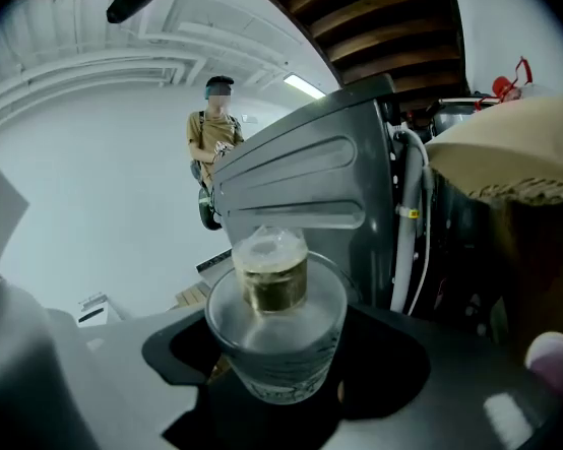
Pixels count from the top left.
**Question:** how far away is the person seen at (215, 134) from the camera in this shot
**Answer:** 92.8 centimeters.

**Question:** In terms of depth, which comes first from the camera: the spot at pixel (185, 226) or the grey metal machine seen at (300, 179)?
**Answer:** The grey metal machine seen at (300, 179).

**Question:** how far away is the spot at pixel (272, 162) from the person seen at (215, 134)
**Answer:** 91.7 centimeters.

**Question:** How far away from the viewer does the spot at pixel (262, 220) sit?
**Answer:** 38.3 centimeters.

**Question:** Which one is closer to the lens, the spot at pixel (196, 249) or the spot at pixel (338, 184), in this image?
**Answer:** The spot at pixel (338, 184).

